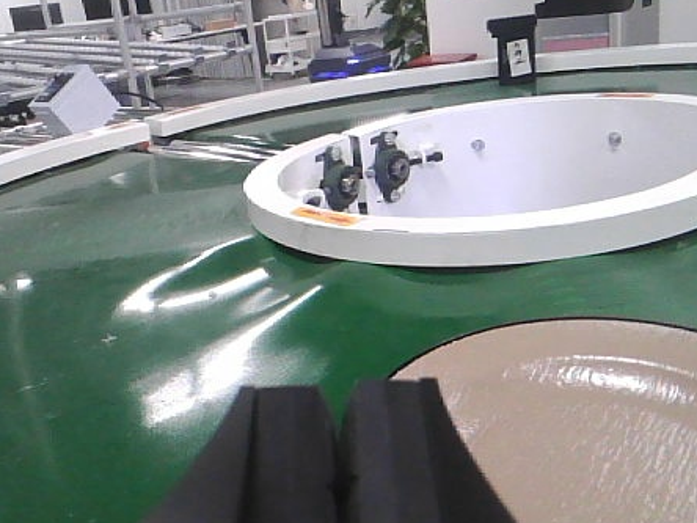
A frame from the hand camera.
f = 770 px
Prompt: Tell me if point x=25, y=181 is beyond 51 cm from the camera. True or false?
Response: True

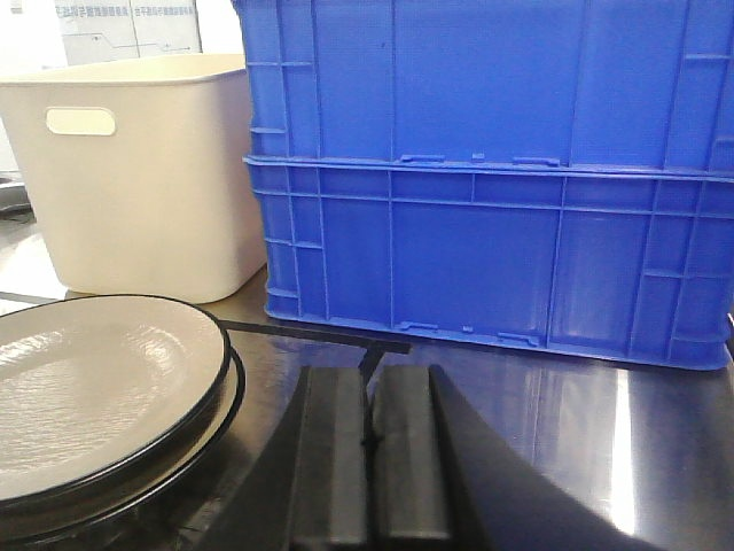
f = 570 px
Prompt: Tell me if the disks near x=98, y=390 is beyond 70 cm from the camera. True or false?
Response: False

